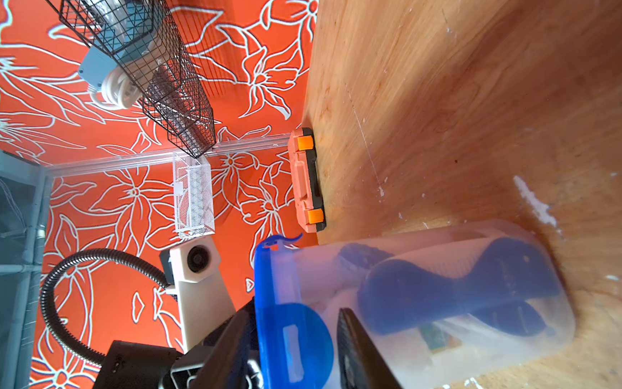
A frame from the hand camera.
Depth reading at the spot at [449, 67]? No need to be exact. -> Maybe 7 inches.
Depth reading at the toiletry kit at [453, 292]? No need to be exact. -> Maybe 5 inches.
Depth reading at the spot at [131, 23]? No need to be exact. -> Maybe 11 inches.
Depth reading at the spot at [183, 214]? No need to be exact. -> Maybe 32 inches.
Depth reading at the spot at [271, 200]? No need to be exact. -> Maybe 35 inches.
Depth reading at the spot at [480, 60]? No need to be exact. -> Maybe 6 inches.
